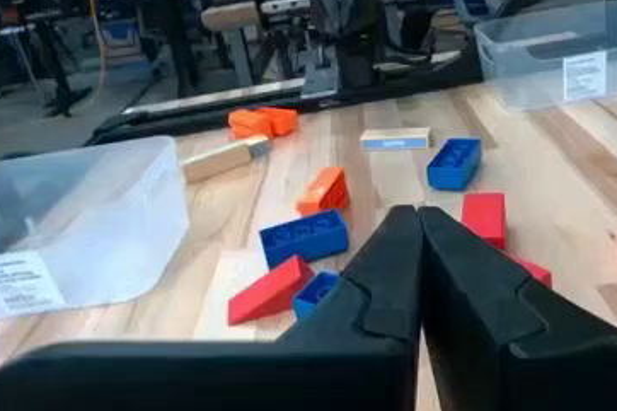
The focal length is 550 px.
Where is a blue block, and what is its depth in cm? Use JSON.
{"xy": [311, 236], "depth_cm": 36.7}
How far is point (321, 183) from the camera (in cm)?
42.4
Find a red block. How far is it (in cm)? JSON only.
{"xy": [265, 301], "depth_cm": 33.2}
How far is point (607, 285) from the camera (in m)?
0.308
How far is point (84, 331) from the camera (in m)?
0.341
